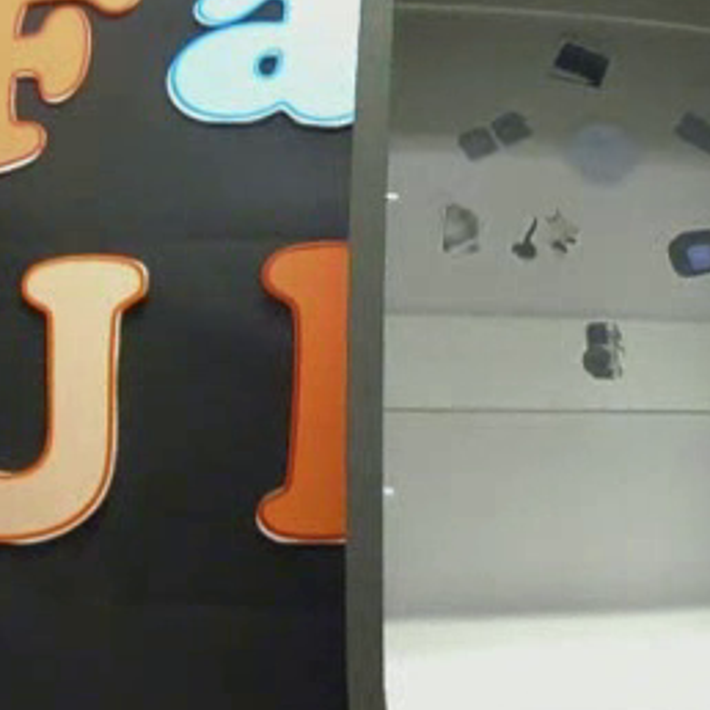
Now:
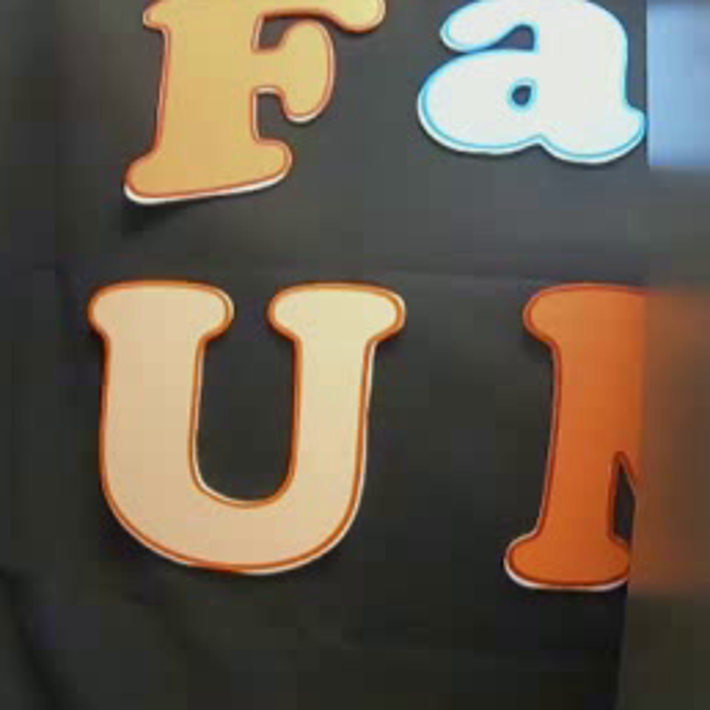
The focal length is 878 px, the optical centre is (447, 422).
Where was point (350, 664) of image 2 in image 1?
[117, 643]
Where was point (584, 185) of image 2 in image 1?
[323, 148]
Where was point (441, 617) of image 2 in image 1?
[198, 576]
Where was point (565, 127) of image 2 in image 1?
[308, 93]
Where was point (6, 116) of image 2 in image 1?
out of view
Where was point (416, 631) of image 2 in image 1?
[176, 591]
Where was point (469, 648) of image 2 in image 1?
[227, 604]
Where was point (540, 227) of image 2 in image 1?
[279, 190]
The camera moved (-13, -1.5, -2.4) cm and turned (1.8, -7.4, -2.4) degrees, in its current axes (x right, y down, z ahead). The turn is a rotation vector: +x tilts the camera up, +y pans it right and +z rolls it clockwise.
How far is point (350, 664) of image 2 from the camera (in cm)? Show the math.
Same point in image 1: (117, 643)
Lens distortion: too large to triangulate
Depth ≈ 83.6 cm
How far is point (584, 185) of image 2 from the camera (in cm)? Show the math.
Same point in image 1: (323, 148)
Lens distortion: too large to triangulate
Depth ≈ 84.4 cm
